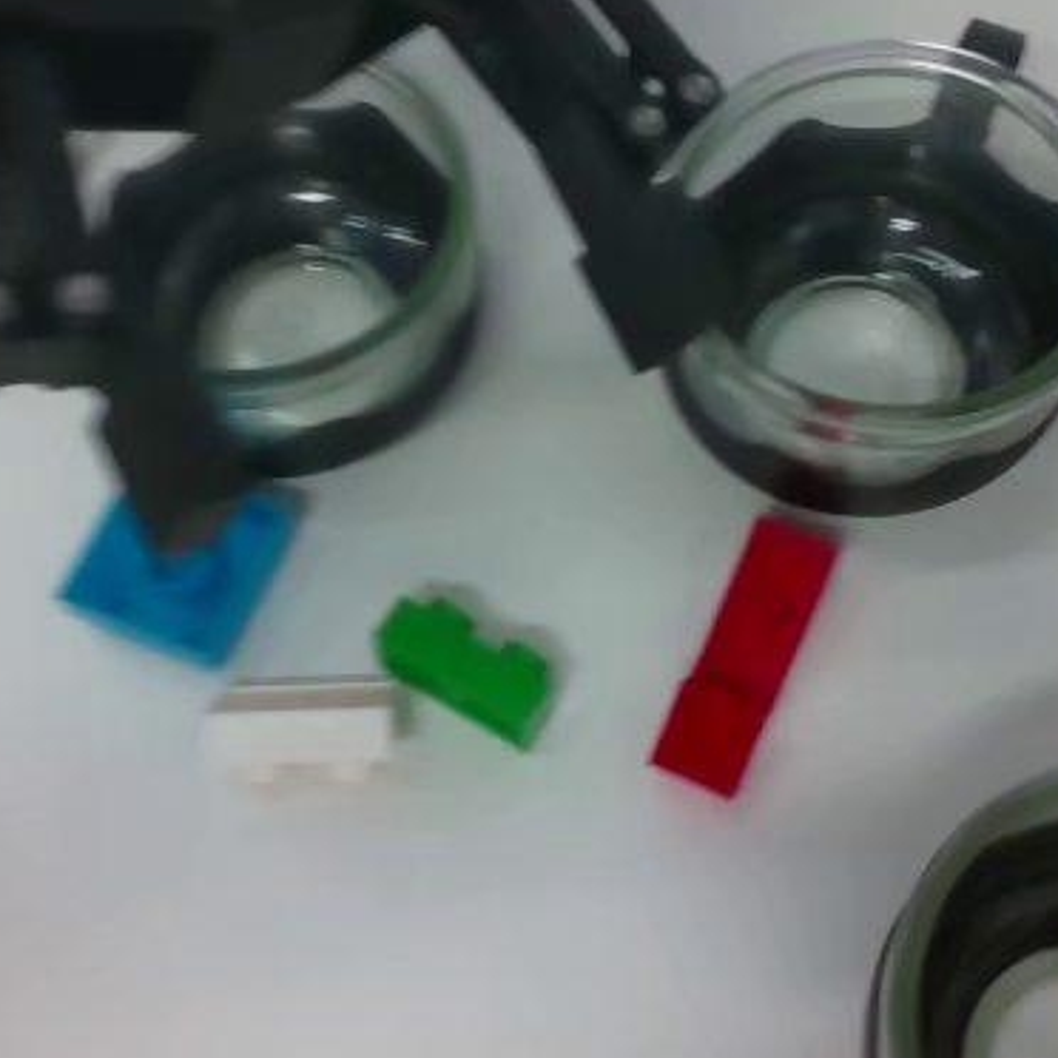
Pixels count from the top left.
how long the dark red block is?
approximately 5 centimeters
